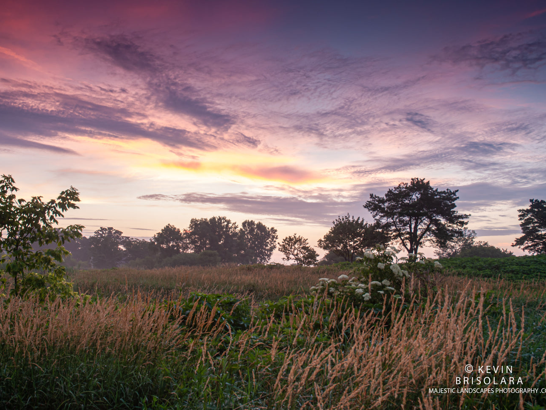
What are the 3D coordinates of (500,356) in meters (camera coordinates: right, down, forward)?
(1.96, 1.31, 2.73)

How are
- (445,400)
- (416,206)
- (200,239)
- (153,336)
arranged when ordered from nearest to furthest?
(445,400) < (153,336) < (416,206) < (200,239)

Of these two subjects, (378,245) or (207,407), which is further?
(378,245)

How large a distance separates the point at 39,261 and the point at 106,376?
423cm

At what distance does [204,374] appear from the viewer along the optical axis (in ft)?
12.1

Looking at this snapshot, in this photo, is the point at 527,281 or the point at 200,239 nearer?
the point at 527,281

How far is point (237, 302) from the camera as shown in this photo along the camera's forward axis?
643 cm

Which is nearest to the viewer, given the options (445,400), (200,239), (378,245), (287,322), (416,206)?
(445,400)

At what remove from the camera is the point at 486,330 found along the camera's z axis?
5.49m

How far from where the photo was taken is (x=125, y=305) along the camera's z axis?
15.5 ft

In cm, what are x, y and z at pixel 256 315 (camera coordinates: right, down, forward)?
(-35, 233, 666)

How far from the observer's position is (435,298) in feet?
14.1

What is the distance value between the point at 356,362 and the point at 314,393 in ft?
2.52

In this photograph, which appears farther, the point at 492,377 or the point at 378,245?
the point at 378,245

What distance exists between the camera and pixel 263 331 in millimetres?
5342

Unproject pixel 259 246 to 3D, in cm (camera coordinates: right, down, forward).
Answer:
(-300, 955, 7294)

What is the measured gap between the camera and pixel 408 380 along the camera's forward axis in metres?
2.89

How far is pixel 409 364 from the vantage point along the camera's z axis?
2.80 metres

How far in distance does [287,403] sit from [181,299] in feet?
12.1

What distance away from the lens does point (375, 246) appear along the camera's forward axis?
771 centimetres

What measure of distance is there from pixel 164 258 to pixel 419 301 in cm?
5722

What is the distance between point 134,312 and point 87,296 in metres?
2.75

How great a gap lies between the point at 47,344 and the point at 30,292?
3086 millimetres
